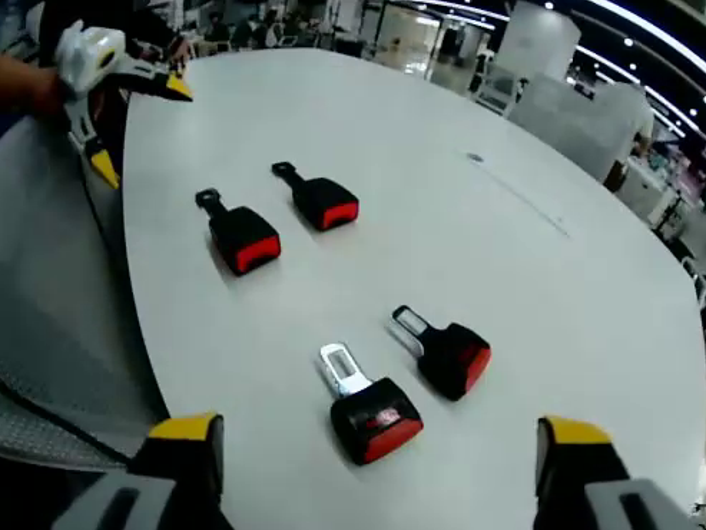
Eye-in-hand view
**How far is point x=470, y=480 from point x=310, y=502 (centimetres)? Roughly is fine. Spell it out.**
Twelve centimetres.

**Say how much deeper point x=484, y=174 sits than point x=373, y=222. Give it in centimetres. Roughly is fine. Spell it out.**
Fifteen centimetres.

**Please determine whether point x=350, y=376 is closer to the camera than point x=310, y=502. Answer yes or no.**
No.

